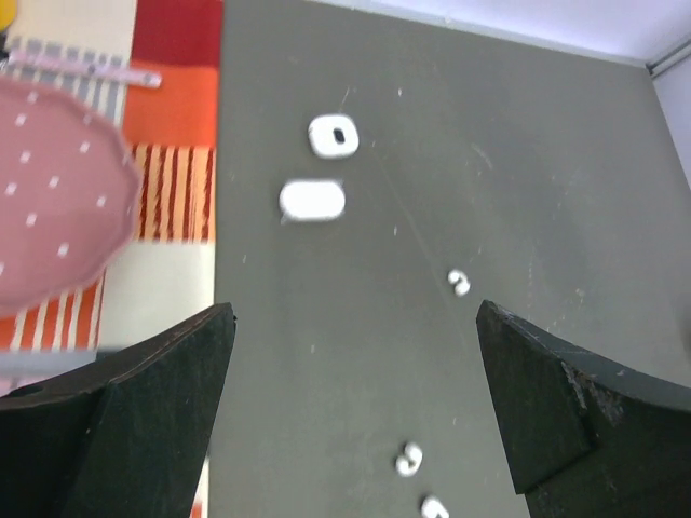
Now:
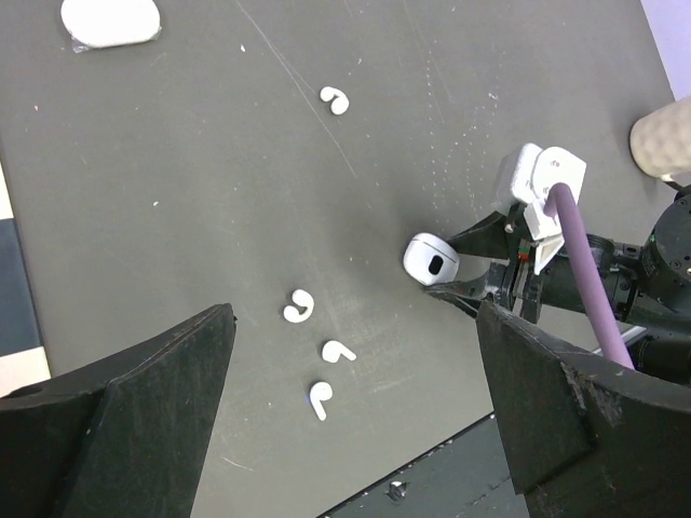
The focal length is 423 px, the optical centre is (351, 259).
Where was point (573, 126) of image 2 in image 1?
[646, 327]
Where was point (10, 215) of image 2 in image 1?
hidden
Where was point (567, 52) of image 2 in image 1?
[642, 261]
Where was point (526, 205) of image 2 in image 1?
hidden
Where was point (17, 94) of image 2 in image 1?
[235, 248]
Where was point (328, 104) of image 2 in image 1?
[453, 285]
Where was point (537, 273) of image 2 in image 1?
hidden
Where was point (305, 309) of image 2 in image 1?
[413, 463]
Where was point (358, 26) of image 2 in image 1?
[481, 223]
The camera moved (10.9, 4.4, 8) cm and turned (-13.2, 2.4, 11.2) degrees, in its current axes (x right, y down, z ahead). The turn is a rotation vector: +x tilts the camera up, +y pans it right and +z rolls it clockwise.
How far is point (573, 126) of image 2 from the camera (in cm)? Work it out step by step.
In image 1: (646, 327)
Lens distortion: small
Without the rotation = (646, 327) rotated by (13.2, -2.4, -11.2) degrees = (620, 173)
Shift in x = 620 - 573 = 47 px
Pixels from centre = 620 - 351 = 269 px
Depth = (focal length * move right - pixels from centre * move ahead) / shift = (423 * 10.9 - 269 * 8) / 47 = (4610.7 - 2152) / 47 = 2458.7 / 47 = 52.3 cm
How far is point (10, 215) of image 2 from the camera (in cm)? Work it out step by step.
In image 1: hidden, so can't triangulate
Depth ≈ 29.2 cm
